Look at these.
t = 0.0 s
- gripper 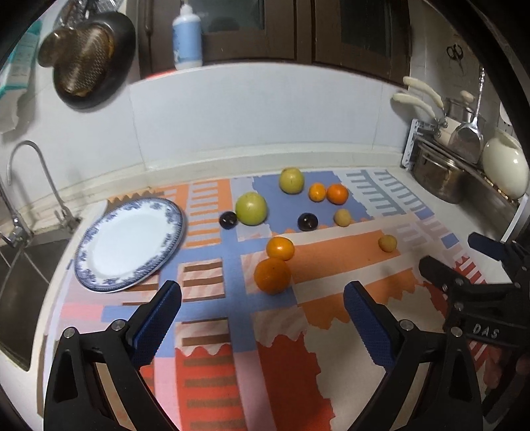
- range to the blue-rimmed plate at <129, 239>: 28.7 centimetres.
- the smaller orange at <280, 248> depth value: 25.0 centimetres.
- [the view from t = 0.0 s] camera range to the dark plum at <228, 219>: 30.0 centimetres.
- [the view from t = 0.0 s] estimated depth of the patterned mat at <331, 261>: 25.8 centimetres.
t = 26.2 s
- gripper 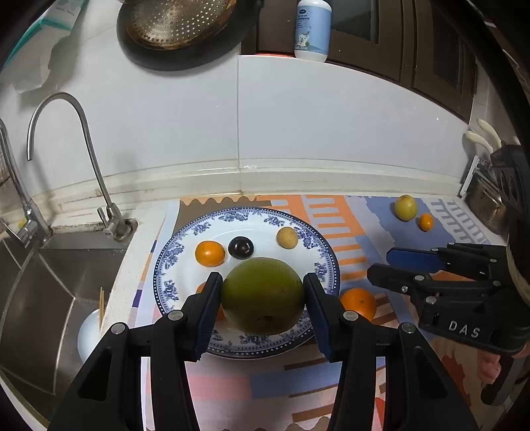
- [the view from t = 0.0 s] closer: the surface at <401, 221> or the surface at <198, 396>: The surface at <198, 396>.
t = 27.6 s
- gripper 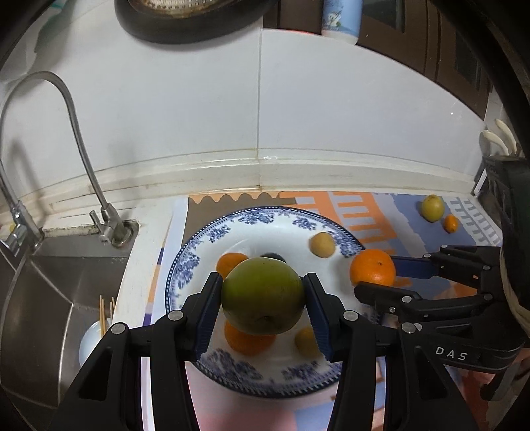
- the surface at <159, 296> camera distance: 18.3 centimetres.
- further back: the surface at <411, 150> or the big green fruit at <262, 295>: The surface at <411, 150>.
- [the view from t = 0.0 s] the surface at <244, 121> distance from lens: 38.9 centimetres.
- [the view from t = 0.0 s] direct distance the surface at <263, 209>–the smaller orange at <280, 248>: 7.5 centimetres.
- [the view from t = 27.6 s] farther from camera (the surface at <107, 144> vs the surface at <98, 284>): The surface at <107, 144>.
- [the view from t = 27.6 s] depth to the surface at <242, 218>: 25.4 centimetres.
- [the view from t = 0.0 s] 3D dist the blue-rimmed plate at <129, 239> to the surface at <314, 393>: 33.5 centimetres.
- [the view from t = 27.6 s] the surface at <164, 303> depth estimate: 17.8 centimetres.
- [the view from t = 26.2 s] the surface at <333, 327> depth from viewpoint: 7.2 centimetres.
